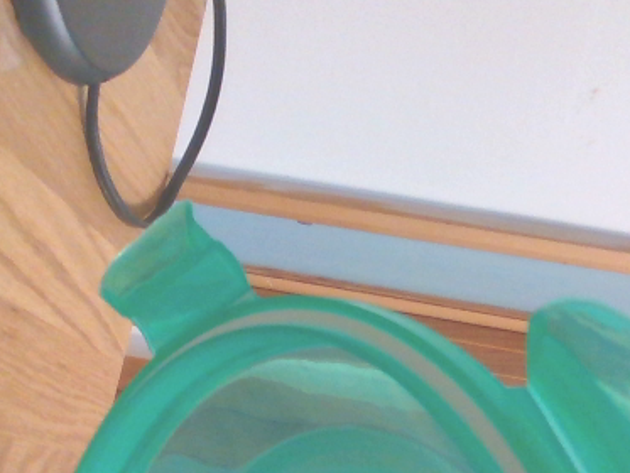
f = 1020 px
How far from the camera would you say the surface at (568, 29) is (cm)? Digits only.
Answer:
68.7
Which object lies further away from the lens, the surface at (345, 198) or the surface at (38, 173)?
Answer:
surface at (345, 198)
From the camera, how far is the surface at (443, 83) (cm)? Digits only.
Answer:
77.0
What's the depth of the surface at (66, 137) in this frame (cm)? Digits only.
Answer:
47.3
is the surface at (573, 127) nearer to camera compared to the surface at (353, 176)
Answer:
Yes
